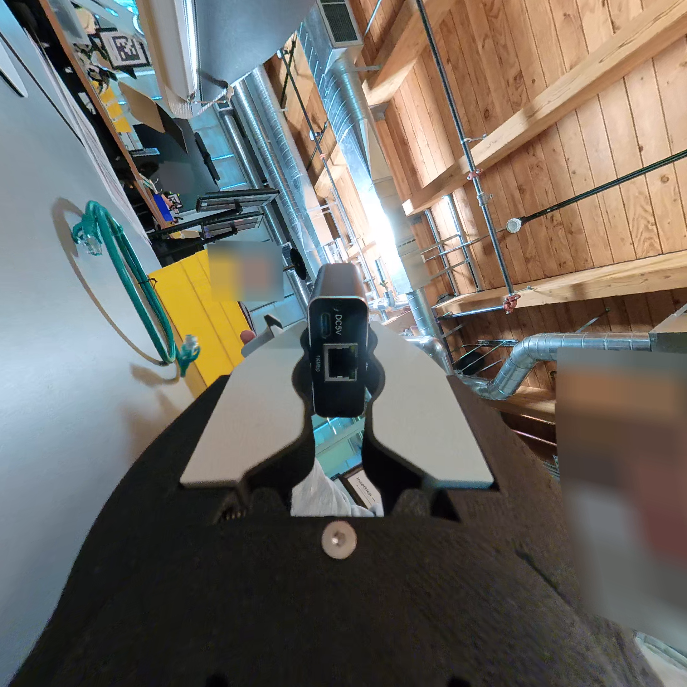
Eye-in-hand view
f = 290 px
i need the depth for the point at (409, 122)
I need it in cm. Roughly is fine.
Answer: Approx. 318cm
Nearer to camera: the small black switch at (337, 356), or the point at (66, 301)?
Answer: The small black switch at (337, 356)
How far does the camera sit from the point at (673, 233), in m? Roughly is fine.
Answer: Approx. 1.84m
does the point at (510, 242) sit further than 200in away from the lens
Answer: Nope
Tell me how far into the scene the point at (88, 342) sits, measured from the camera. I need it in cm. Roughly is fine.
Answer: Approx. 16cm
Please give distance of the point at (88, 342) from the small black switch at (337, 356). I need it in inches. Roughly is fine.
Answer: Approx. 6in
